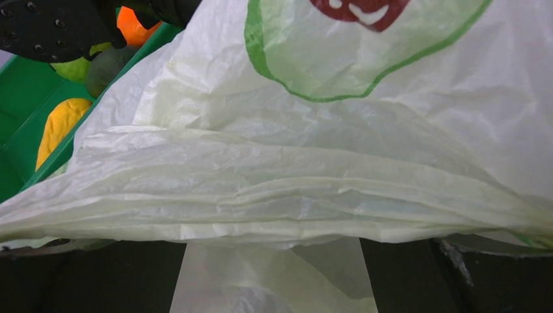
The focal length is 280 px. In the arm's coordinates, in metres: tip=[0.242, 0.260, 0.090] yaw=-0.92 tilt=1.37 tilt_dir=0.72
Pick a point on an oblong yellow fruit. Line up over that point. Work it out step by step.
Oblong yellow fruit: at (72, 109)
Going straight down, the gripper lands at: (272, 189)
Offset right in the image ≈ -0.256 m
Offset up in the image ≈ 0.141 m
Image right, in the arm's axes = (cos(yaw), sin(yaw)) = (cos(-0.92), sin(-0.92)) = (0.606, -0.796)
Image up, in the arm's axes = (-sin(yaw), cos(yaw)) = (0.796, 0.606)
Move = offset right × image right + offset up × image up = -0.256 × (0.606, -0.796) + 0.141 × (0.796, 0.606) = (-0.043, 0.289) m
Target = tip + move = (0.242, 0.260) + (-0.043, 0.289) = (0.199, 0.549) m
Length of the move = √((-0.043)² + 0.289²) = 0.292 m
Lined up before moving (within 0.02 m)? 0.292 ≥ 0.02, so no
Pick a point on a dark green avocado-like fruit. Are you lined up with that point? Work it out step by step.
Dark green avocado-like fruit: at (108, 63)
Going straight down, the gripper lands at: (272, 189)
Offset right in the image ≈ -0.199 m
Offset up in the image ≈ 0.178 m
Image right, in the arm's axes = (cos(yaw), sin(yaw)) = (cos(-0.92), sin(-0.92)) = (0.606, -0.796)
Image up, in the arm's axes = (-sin(yaw), cos(yaw)) = (0.796, 0.606)
Move = offset right × image right + offset up × image up = -0.199 × (0.606, -0.796) + 0.178 × (0.796, 0.606) = (0.021, 0.266) m
Target = tip + move = (0.242, 0.260) + (0.021, 0.266) = (0.263, 0.526) m
Length of the move = √(0.021² + 0.266²) = 0.267 m
Lined up (within 0.02 m)? 0.267 ≥ 0.02, so no
